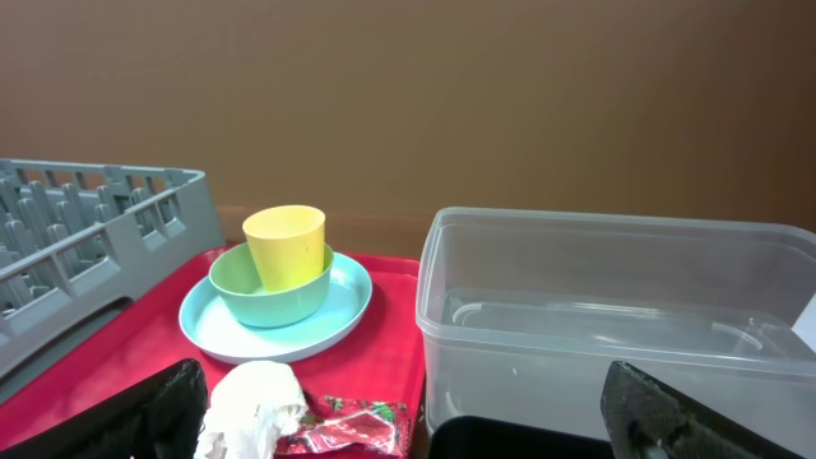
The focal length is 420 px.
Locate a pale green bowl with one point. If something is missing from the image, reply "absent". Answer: x=268, y=301
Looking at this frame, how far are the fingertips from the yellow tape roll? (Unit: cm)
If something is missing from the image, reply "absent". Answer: absent
